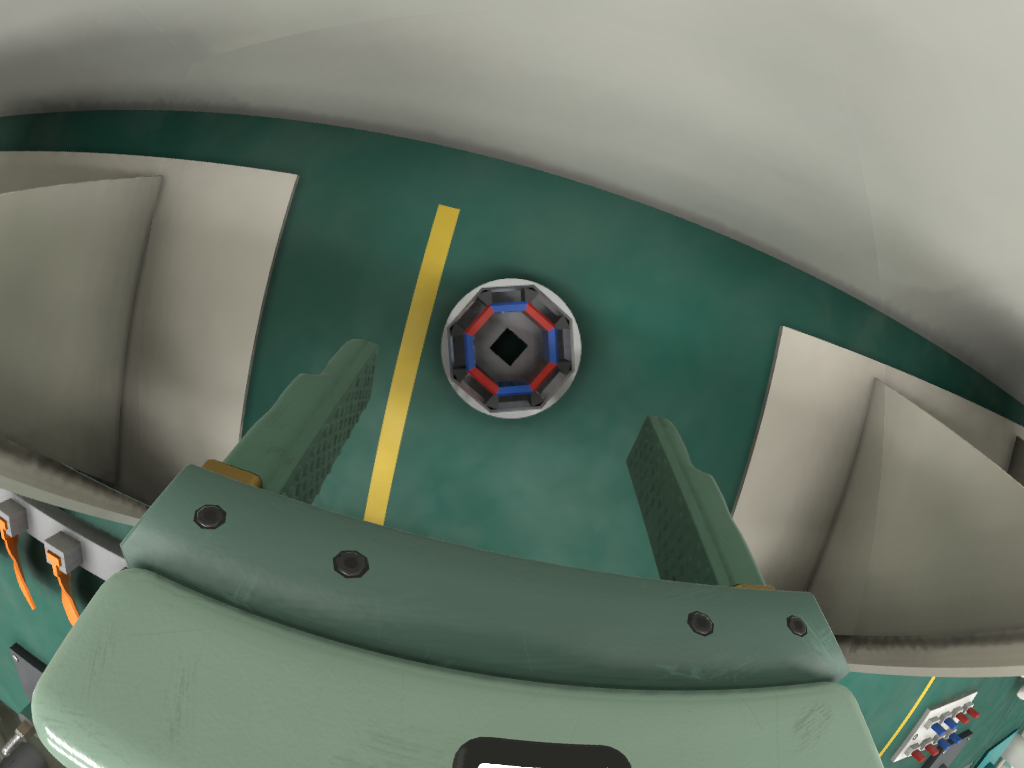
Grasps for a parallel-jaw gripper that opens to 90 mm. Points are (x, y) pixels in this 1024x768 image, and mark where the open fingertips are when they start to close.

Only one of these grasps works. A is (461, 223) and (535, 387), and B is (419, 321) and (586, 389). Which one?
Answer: B

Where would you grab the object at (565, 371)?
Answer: [[465, 425], [552, 269]]

